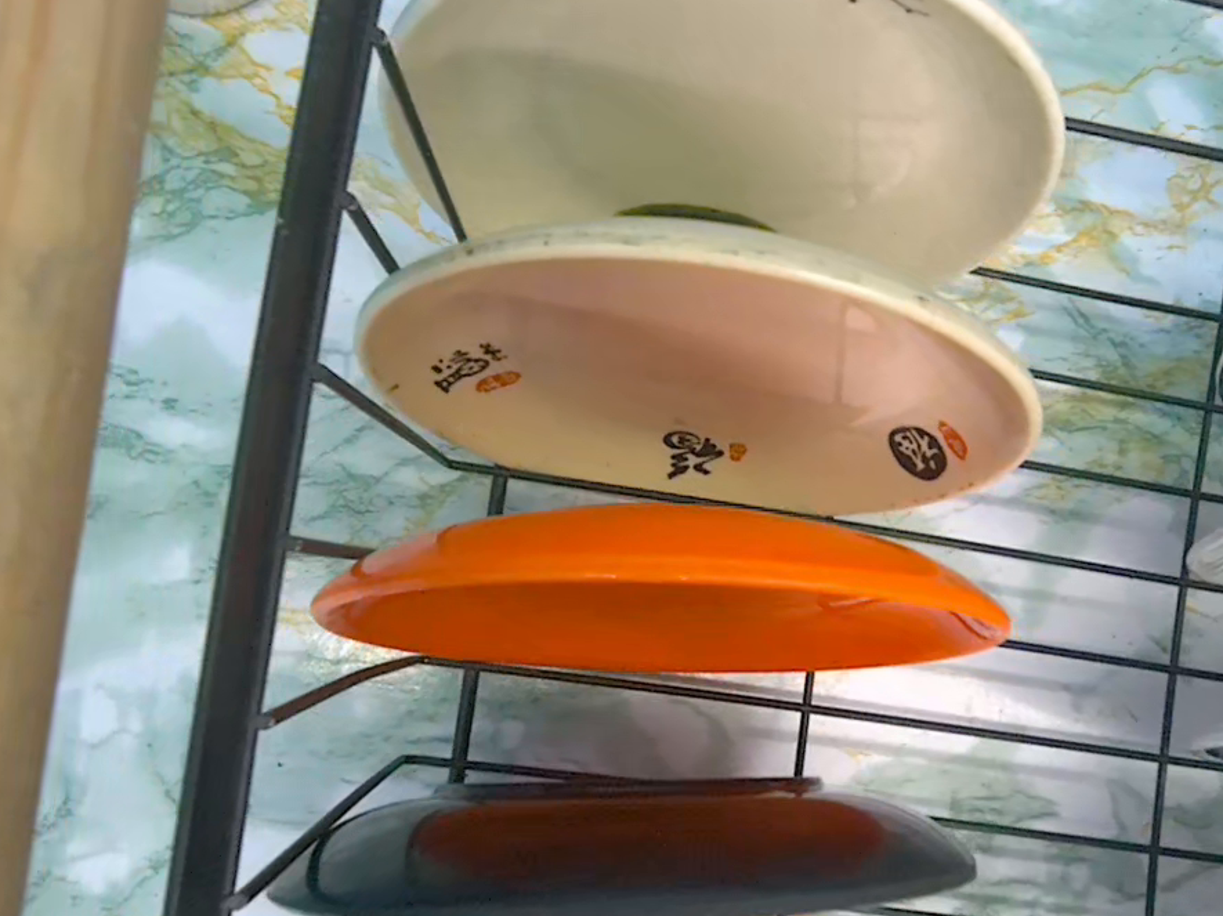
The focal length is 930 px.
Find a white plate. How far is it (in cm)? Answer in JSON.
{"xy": [737, 61], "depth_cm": 17.5}
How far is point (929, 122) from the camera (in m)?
0.186
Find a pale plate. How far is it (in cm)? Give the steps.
Location: (543, 330)
Endpoints: (365, 308), (1040, 410)
Apparent span = √((1040 − 365)² + (410 − 308)²) = 683 px
Actual span ≈ 13.5 cm
Distance = focal length × actual span ÷ apparent span = 930 × 13.5 ÷ 683 = 18.4 cm
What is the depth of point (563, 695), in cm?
29.0
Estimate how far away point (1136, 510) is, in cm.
31.3
